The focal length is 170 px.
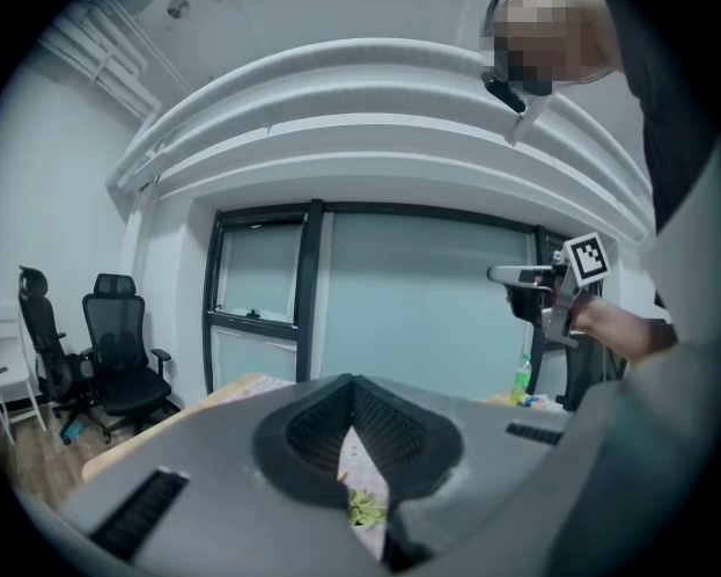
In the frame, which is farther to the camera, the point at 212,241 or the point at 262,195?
the point at 212,241

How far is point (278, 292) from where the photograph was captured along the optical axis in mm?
1191

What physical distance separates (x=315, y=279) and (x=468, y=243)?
1.072 m

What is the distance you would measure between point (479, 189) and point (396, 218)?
547mm

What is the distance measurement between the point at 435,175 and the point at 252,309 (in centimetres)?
148.2

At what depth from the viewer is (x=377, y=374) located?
1.100 metres

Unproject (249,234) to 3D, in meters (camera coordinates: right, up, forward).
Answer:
(-0.893, 0.437, 1.229)

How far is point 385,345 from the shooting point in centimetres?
110.6

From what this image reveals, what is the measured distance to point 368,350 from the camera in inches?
43.88

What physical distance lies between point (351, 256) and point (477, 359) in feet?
3.718

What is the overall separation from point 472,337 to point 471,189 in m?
0.928

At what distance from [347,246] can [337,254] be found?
0.089 m

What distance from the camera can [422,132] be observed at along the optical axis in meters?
0.693

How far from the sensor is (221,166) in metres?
0.875

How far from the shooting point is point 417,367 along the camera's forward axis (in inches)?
42.50

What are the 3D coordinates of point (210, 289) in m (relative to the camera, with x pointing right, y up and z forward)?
(-1.229, -0.004, 1.159)

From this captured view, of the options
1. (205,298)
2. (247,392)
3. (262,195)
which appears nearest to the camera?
(247,392)

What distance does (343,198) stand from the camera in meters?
1.067

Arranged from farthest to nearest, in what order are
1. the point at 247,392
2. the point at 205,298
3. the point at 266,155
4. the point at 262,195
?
the point at 205,298 > the point at 262,195 > the point at 266,155 > the point at 247,392

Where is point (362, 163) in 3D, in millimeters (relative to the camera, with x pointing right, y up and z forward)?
(16, 659, 809)

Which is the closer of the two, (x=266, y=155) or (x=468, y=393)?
(x=266, y=155)

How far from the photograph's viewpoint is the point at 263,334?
112.5cm
